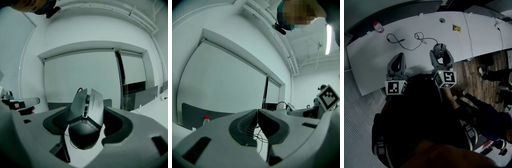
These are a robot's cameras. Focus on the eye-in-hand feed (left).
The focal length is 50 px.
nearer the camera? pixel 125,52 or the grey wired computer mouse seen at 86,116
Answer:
grey wired computer mouse seen at 86,116
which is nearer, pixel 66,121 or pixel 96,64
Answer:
pixel 66,121
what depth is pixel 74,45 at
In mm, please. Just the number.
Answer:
578
